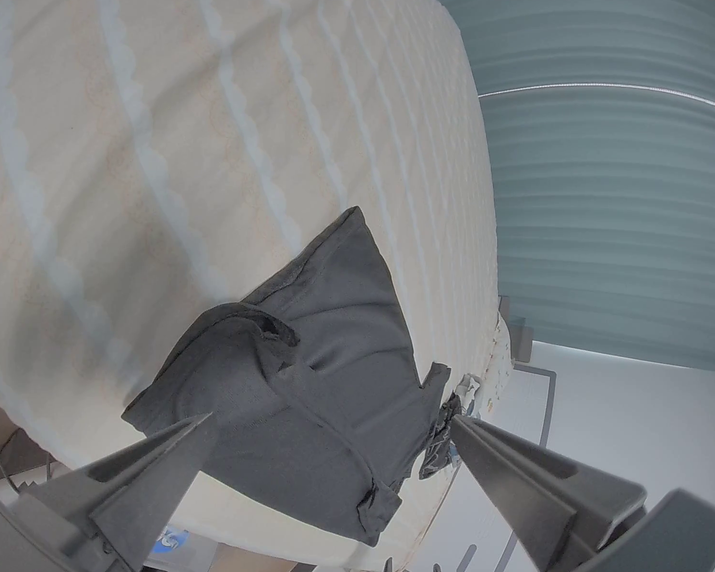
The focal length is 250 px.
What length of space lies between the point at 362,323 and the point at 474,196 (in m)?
0.696

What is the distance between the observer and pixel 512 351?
5.366 ft

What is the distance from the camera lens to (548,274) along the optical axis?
145.6 centimetres

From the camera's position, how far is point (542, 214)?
50.88 inches

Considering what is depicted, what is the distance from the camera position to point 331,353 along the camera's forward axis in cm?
24.5

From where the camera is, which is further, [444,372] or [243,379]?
[444,372]

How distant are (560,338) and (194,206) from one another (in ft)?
7.552

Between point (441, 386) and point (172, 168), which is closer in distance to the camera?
point (172, 168)

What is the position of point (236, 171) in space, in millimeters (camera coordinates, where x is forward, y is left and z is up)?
(160, 86, 85)

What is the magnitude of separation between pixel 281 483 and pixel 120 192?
28.6 cm

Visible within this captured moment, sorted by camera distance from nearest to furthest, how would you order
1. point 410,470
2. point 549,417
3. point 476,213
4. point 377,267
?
point 377,267
point 410,470
point 476,213
point 549,417

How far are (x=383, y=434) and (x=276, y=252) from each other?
13.66 inches

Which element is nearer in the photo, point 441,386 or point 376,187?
point 376,187

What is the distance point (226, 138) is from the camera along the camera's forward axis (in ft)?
0.491

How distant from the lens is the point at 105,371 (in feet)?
0.319

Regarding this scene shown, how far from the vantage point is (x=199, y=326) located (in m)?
0.144

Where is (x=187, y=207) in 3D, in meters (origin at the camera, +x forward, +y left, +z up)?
(0.135, 0.108, 0.052)

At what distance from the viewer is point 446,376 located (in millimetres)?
570

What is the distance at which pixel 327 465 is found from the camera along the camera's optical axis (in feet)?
0.866

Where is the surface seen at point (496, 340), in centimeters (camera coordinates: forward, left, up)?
(132.4, -80.5, -30.4)

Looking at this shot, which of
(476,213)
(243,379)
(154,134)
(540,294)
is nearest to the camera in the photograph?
(154,134)

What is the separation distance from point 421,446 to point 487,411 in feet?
2.340

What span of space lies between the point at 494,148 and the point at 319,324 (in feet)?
5.098
